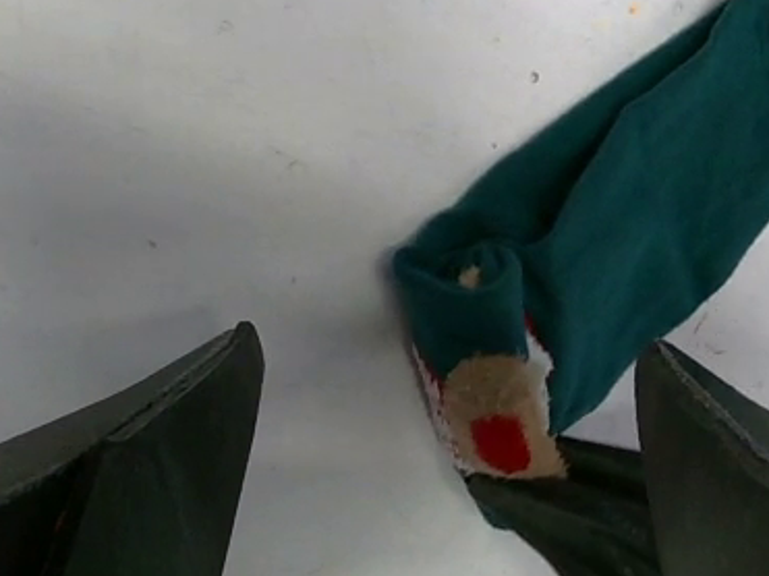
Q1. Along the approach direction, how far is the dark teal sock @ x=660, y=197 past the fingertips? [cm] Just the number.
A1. 9.5

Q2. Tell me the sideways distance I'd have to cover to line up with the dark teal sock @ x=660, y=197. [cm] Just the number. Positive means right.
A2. 6.1

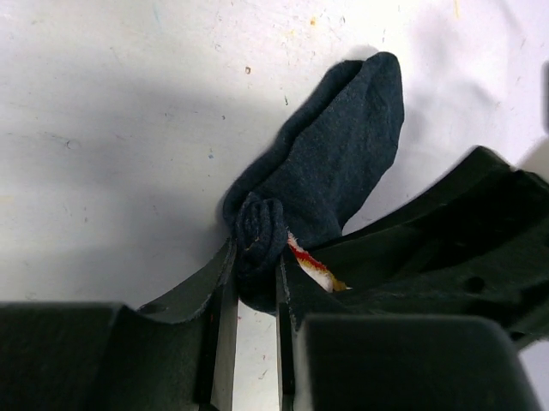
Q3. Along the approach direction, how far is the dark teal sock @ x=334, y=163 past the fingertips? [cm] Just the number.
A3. 5.4

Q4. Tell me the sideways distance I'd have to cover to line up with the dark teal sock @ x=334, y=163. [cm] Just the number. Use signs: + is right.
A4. 3.8

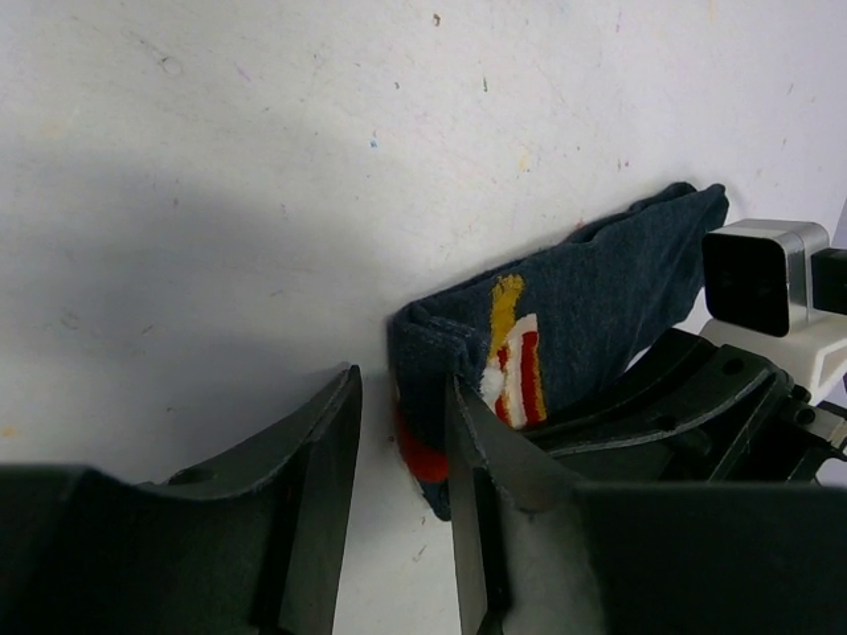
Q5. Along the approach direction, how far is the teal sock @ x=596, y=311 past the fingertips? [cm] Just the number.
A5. 6.0

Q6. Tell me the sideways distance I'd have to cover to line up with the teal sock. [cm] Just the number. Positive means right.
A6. 7.8

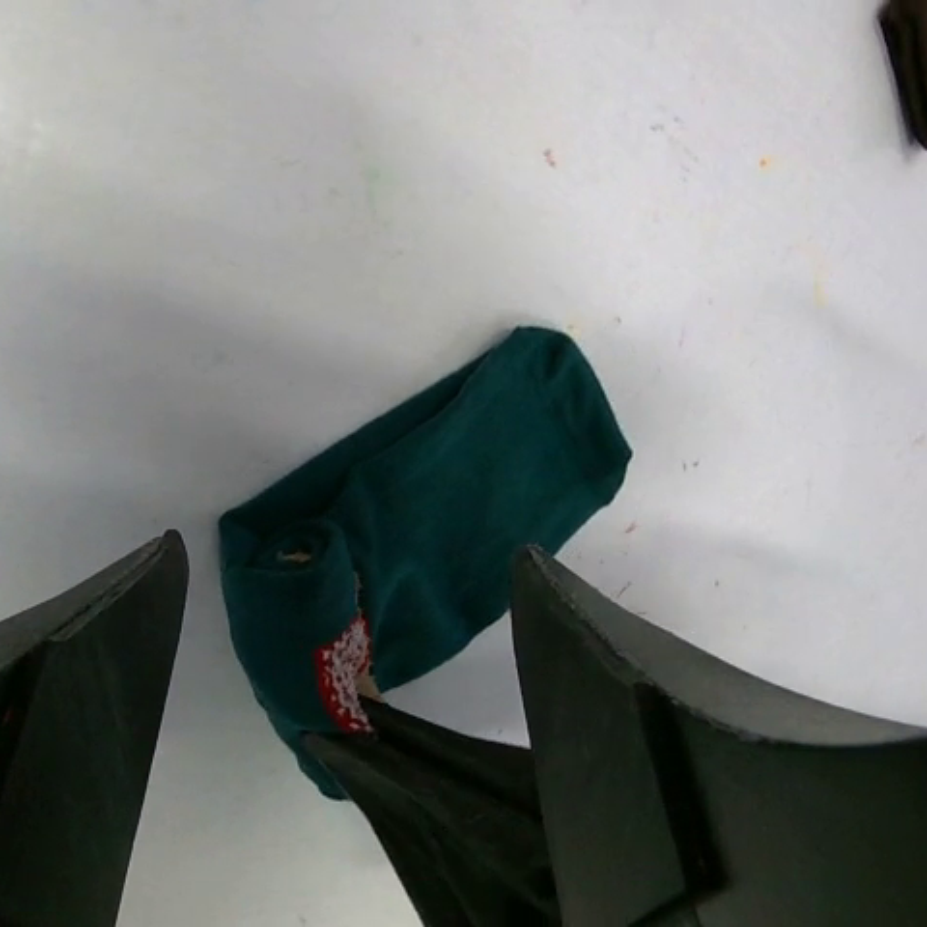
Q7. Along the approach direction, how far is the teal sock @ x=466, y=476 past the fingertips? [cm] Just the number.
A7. 7.9

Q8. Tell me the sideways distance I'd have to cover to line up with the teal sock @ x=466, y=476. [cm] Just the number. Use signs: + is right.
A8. 3.5

